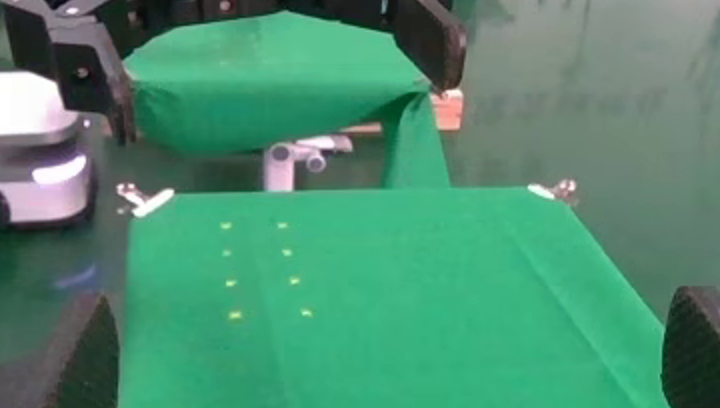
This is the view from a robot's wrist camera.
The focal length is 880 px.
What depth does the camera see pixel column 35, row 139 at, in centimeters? Around 202.1 centimeters
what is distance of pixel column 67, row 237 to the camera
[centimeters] Around 210.0 centimeters
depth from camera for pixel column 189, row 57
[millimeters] Around 1600 millimeters
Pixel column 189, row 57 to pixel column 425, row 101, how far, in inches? Around 17.1 inches
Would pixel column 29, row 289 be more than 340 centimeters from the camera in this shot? No
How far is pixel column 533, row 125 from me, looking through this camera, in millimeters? Around 2869 millimeters
